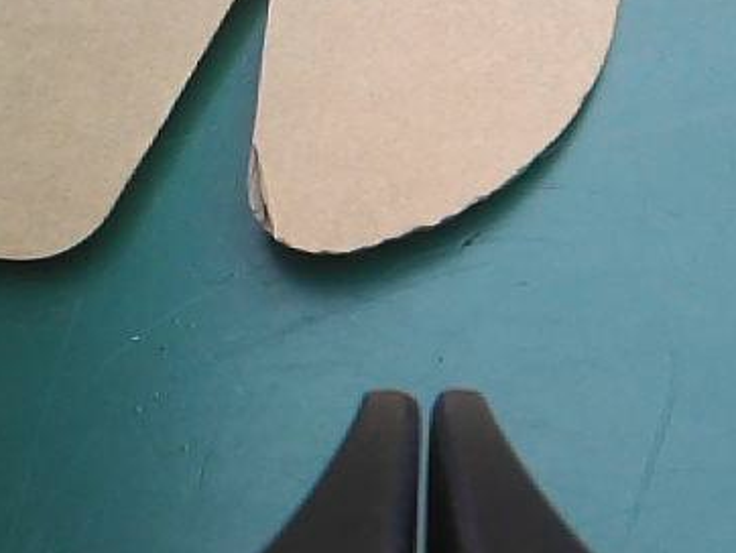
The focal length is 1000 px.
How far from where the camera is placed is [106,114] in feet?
0.757

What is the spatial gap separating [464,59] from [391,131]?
2.4 cm

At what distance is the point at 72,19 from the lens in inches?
9.49

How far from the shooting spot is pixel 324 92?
0.221 metres

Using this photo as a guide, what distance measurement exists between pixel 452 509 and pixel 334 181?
12.7 cm

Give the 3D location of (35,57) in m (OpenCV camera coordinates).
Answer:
(-0.078, -0.052, 0.238)

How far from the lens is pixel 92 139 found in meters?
0.229

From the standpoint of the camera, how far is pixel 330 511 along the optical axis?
0.091m

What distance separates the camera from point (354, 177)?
21.3 cm

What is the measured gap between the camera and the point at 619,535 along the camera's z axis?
179 millimetres

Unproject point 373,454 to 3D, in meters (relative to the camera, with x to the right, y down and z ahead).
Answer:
(0.001, 0.018, 0.102)

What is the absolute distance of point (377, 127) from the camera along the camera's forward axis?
0.711 ft

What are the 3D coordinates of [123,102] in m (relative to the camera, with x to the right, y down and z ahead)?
(-0.056, -0.040, 0.231)

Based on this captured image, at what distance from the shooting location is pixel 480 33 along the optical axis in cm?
22.2
